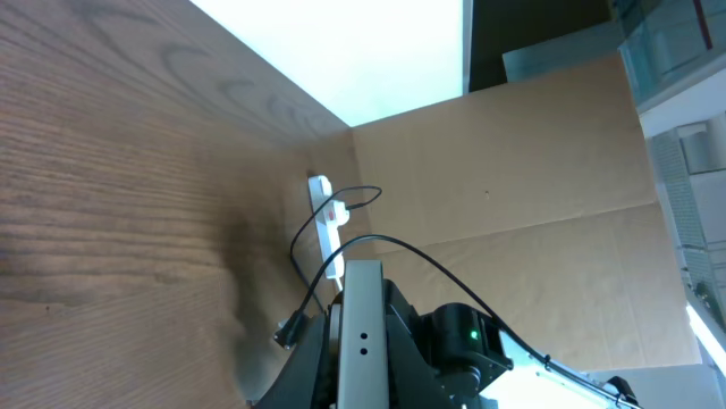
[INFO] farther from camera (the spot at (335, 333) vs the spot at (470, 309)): The spot at (470, 309).
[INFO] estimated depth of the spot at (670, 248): 909 millimetres.
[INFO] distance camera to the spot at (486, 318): 398 millimetres.
